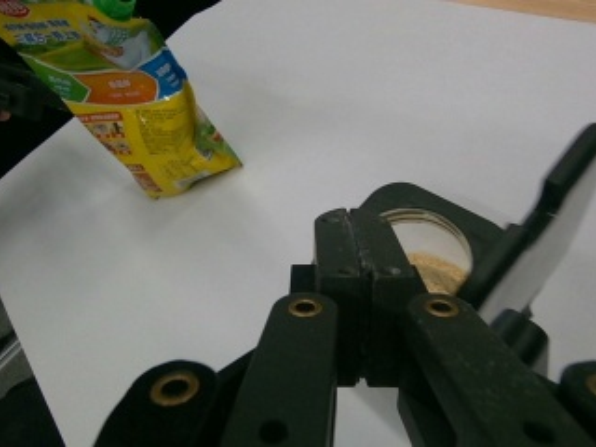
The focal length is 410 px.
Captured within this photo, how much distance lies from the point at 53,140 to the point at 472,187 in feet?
1.665

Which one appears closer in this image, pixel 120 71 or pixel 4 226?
pixel 120 71

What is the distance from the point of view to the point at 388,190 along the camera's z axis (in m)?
0.201

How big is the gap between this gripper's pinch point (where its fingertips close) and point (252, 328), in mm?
188

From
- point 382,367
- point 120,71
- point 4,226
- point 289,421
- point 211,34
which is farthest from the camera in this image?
point 211,34

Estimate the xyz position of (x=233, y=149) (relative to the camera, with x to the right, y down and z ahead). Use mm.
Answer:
(-61, -71, 392)

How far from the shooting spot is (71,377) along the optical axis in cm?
31.8

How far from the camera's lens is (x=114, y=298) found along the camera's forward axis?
0.345 metres

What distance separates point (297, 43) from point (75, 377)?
0.387 meters

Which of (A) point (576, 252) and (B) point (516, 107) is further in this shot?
(B) point (516, 107)

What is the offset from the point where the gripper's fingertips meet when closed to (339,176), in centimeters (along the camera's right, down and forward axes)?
(2.0, -4.5, 21.6)

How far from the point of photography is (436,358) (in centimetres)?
5.9

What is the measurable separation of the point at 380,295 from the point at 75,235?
408mm

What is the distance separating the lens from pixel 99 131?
0.335 meters

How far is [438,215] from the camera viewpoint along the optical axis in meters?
0.185

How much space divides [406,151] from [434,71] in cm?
9.3

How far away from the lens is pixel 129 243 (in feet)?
1.229

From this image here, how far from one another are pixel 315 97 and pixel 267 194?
11.6cm

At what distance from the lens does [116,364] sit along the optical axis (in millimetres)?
309

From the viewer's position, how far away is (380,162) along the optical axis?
12.56 inches

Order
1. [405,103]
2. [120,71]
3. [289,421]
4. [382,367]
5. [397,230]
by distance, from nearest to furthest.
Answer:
[289,421] < [382,367] < [397,230] < [120,71] < [405,103]

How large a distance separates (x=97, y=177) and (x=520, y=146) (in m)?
0.412

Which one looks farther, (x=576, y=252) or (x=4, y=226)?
(x=4, y=226)

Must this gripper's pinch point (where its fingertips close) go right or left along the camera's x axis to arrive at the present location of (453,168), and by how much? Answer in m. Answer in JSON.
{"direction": "right", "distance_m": 0.100}

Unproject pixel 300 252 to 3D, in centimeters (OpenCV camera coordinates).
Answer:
(0.3, 2.1, 30.1)

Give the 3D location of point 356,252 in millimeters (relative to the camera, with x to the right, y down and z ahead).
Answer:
(13, 6, 89)

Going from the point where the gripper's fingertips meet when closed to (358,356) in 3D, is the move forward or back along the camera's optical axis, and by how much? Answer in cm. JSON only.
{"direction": "back", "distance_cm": 2.9}
